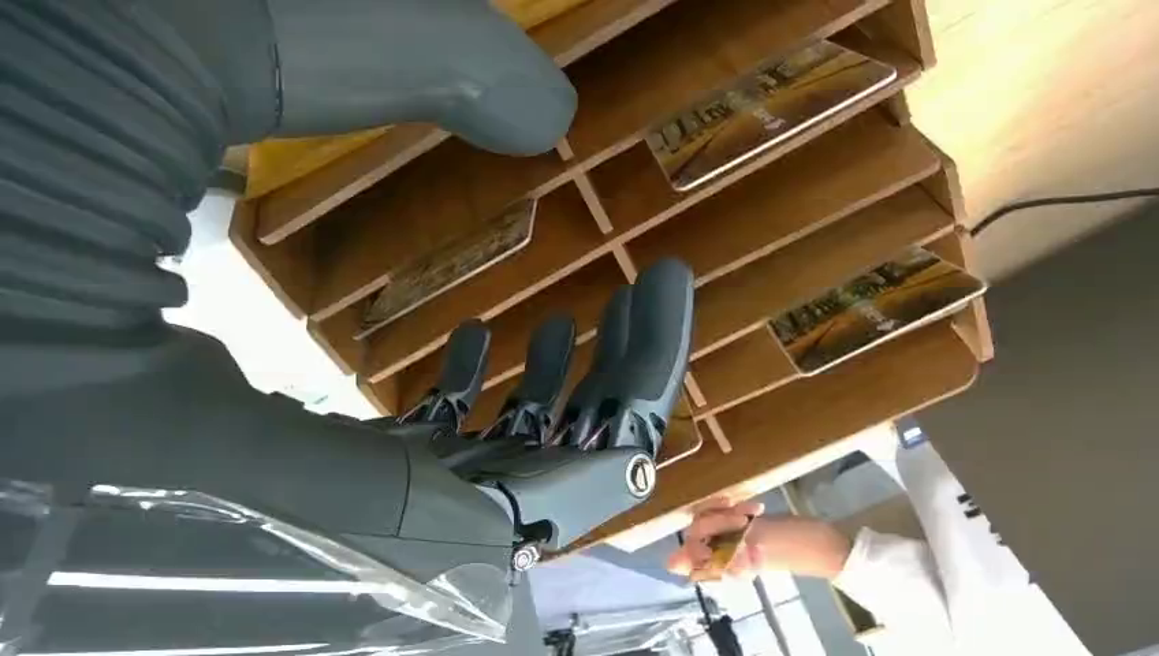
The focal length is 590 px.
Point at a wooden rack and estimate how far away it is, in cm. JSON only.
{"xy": [846, 197], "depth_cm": 18.6}
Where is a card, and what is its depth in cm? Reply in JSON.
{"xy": [919, 287], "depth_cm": 17.8}
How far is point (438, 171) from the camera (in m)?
0.210
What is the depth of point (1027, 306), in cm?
38.3
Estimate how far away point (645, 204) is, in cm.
18.9
